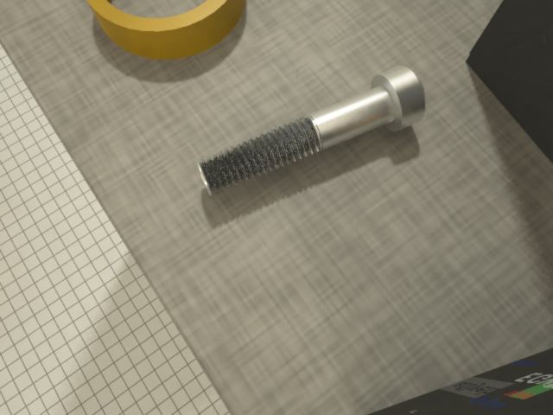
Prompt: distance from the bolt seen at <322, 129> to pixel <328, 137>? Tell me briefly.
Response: Just about 0.2 inches.

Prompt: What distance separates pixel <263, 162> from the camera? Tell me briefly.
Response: It's about 8.4 inches away.

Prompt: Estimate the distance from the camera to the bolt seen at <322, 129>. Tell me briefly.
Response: About 8.3 inches.

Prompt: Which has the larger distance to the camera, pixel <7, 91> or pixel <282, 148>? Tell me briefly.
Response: Pixel <7, 91>.

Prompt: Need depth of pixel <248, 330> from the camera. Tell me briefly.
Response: That's 8.1 inches.

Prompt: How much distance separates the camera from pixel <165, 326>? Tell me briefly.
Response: About 42.7 inches from the camera.

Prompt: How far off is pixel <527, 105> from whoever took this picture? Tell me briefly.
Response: 8.9 inches from the camera.

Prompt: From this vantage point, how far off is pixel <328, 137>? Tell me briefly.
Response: Roughly 8.4 inches.

